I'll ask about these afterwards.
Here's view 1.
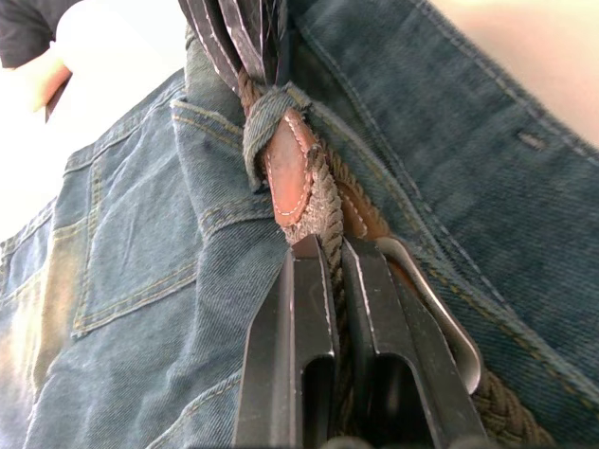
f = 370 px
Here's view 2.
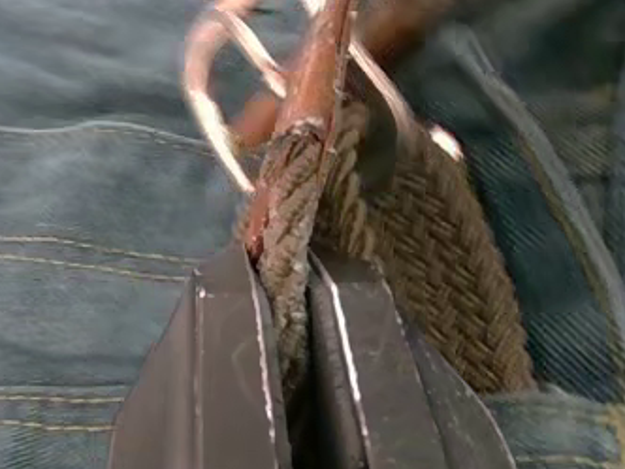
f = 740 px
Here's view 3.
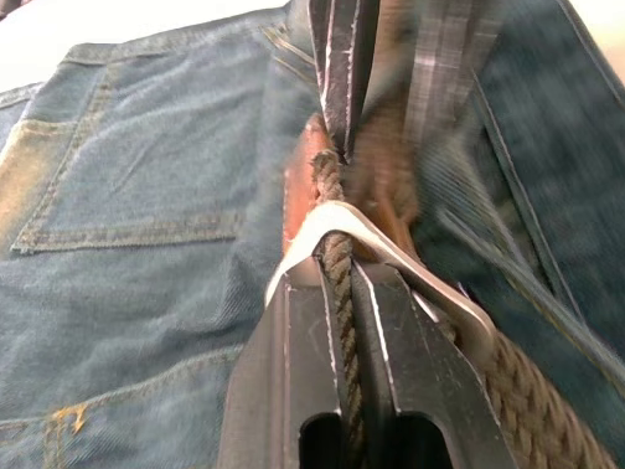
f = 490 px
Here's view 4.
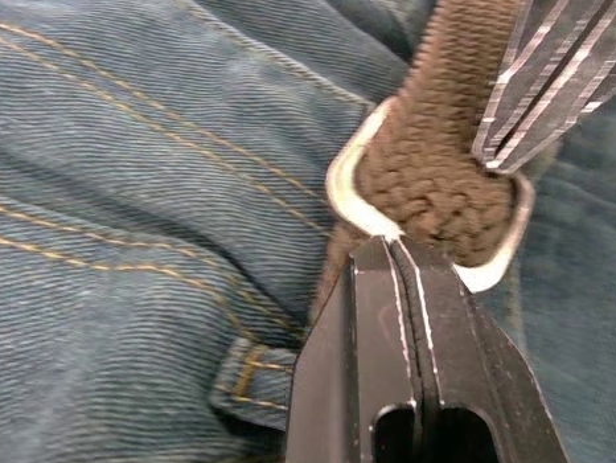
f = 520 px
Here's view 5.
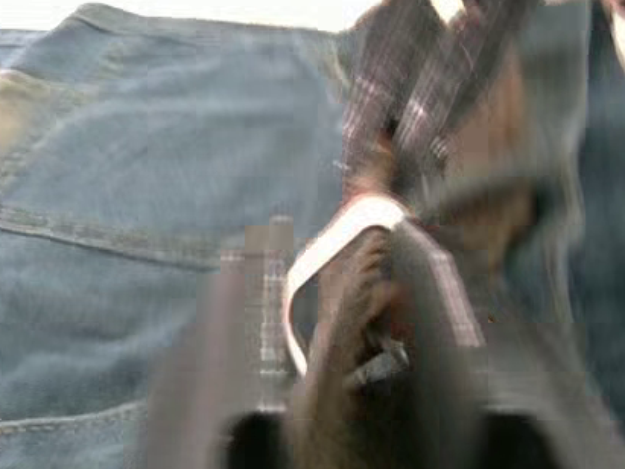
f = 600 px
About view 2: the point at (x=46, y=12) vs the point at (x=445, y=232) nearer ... the point at (x=445, y=232)
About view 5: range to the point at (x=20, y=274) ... 22 cm
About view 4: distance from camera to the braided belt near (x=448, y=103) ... 12 cm
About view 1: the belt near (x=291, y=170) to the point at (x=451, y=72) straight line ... 6 cm
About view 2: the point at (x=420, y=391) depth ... 7 cm
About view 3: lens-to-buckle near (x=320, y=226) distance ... 10 cm
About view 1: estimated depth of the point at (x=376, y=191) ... 12 cm
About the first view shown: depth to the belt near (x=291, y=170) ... 11 cm
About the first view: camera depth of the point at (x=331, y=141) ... 12 cm
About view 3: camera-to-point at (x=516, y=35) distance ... 19 cm
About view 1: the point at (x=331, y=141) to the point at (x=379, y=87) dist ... 3 cm
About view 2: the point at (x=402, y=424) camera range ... 7 cm
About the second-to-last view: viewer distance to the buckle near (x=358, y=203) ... 10 cm
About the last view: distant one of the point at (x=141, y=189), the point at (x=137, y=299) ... the point at (x=141, y=189)
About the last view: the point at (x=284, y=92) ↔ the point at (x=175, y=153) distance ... 6 cm
